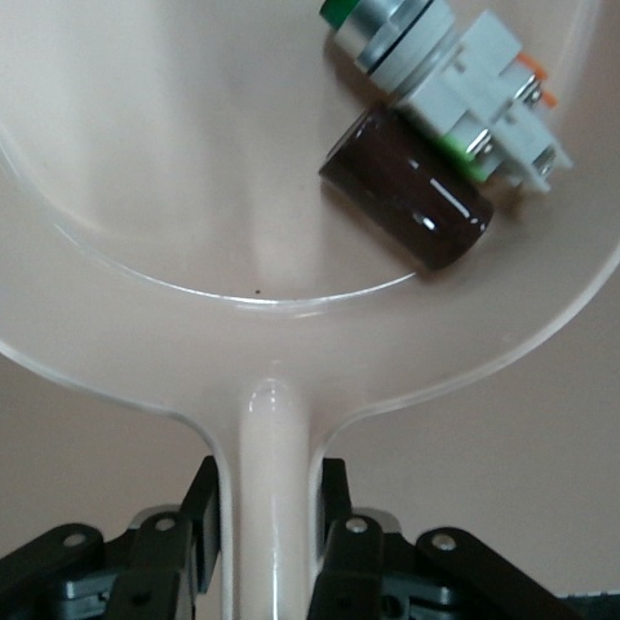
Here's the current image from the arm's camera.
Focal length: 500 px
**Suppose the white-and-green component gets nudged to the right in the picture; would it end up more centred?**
no

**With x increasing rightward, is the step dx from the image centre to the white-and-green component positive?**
yes

